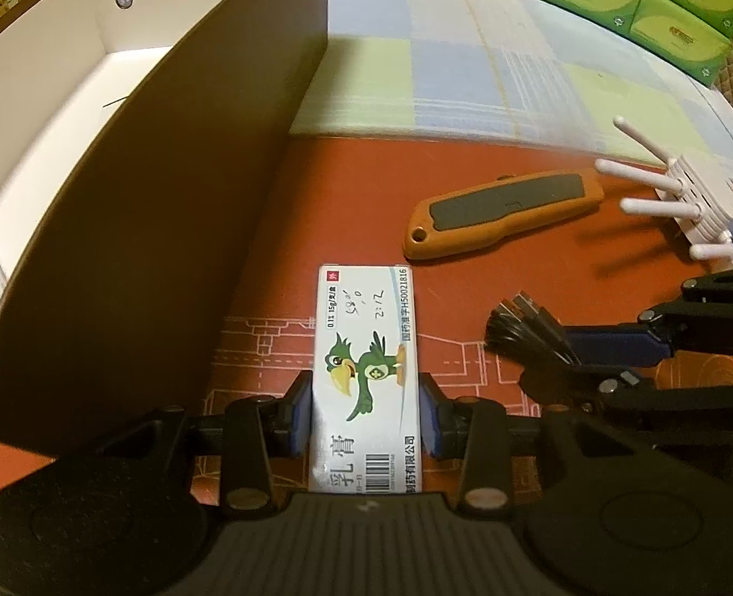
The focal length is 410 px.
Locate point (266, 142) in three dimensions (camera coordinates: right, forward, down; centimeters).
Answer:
(-5.5, 20.7, -8.5)

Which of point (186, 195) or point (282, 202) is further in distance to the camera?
point (282, 202)

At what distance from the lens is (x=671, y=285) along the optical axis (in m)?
0.202

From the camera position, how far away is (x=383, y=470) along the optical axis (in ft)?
0.391

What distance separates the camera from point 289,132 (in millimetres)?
249

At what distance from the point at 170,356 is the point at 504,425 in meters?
0.113

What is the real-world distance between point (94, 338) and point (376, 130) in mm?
218

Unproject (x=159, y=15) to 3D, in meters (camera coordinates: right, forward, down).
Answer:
(-0.192, 0.273, -0.258)

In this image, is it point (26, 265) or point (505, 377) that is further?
point (505, 377)

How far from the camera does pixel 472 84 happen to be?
0.925ft

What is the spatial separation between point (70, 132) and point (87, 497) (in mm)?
329

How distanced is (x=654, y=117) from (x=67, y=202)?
1.403 ft

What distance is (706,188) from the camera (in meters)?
0.179

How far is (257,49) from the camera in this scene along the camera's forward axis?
15.7 centimetres

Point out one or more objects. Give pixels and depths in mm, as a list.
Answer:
- box (122,207): 92 mm
- carton (365,372): 135 mm

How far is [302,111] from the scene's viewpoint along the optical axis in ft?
0.853

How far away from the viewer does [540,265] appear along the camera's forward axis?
0.206 m

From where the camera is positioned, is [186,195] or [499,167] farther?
[499,167]
